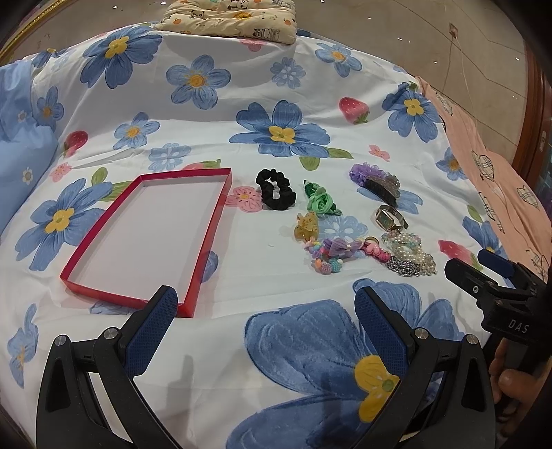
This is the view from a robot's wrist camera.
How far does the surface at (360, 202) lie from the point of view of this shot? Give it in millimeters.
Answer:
That's 364 millimeters.
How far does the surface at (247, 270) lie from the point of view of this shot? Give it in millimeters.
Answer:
That's 246 millimeters.
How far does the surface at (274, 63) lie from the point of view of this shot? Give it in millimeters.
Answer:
That's 505 millimeters.
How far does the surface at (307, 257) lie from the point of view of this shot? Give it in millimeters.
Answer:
That's 269 millimeters.
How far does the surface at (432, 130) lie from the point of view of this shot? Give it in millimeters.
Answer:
That's 524 millimeters.
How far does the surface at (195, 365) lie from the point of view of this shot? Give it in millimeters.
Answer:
That's 139 millimeters.
